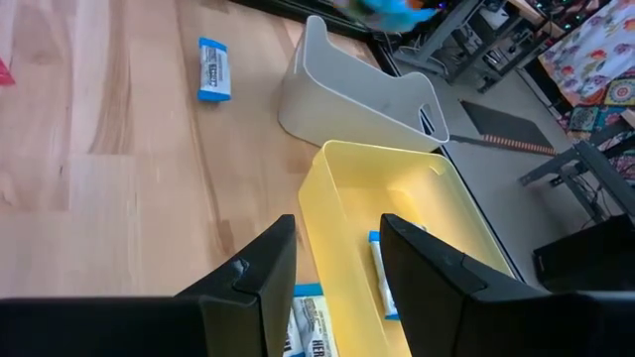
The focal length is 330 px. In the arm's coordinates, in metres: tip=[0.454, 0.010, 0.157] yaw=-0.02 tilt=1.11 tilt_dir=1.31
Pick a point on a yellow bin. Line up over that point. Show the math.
Yellow bin: at (417, 214)
Going straight down, the gripper lands at: (226, 340)
Offset right in the picture ≈ 0.209 m
Offset up in the picture ≈ 0.165 m
Picture right, in the arm's axes = (cos(yaw), sin(yaw)) = (cos(-0.02), sin(-0.02)) = (1.000, -0.020)
Picture up, in the arm's axes = (-sin(yaw), cos(yaw)) = (0.020, 1.000)
Move = offset right * picture right + offset up * picture up = 0.209 * (1.000, -0.020) + 0.165 * (0.020, 1.000) = (0.212, 0.161) m
Goal = tip + move = (0.454, 0.010) + (0.212, 0.161) = (0.666, 0.171) m
Distance to move = sqrt(0.212^2 + 0.161^2) = 0.266 m
Lined up already (within 0.02 m)? 0.266 >= 0.02, so no
